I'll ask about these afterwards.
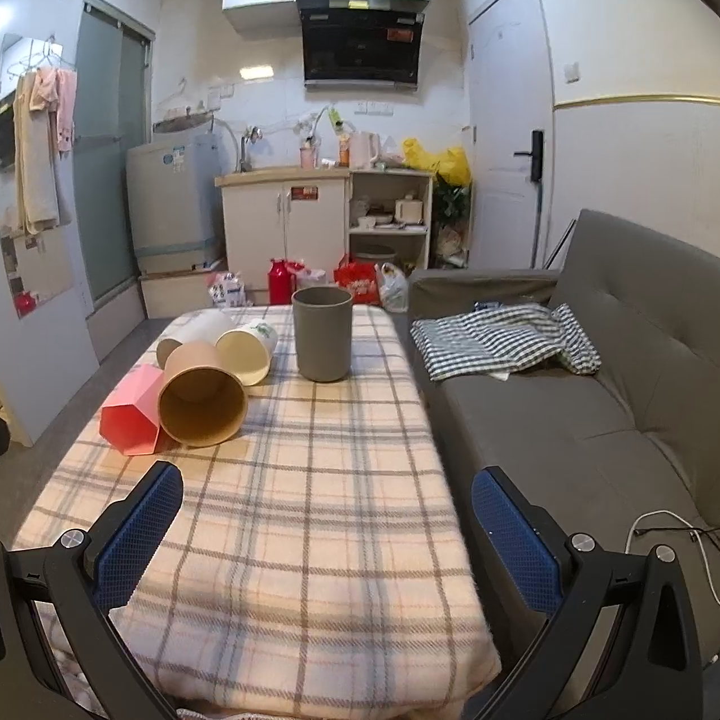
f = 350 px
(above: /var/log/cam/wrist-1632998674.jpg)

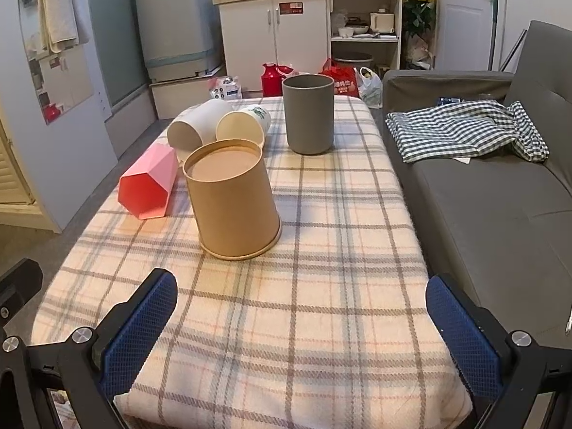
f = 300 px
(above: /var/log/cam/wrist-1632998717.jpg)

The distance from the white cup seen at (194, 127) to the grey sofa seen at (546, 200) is 82.7 cm.
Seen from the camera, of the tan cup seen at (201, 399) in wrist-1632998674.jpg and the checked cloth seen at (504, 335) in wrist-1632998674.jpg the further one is the checked cloth.
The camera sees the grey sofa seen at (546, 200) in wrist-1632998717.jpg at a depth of 59.7 cm.
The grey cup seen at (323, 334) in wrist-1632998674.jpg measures 6.6 cm across.
